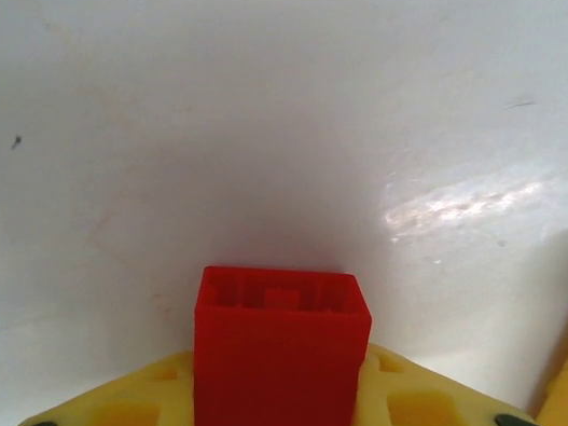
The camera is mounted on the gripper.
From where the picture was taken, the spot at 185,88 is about 7.6 centimetres away.
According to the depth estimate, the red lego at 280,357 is 7.7 centimetres from the camera.
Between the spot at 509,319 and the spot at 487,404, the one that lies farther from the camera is the spot at 509,319.
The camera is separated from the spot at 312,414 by 8.1 centimetres.
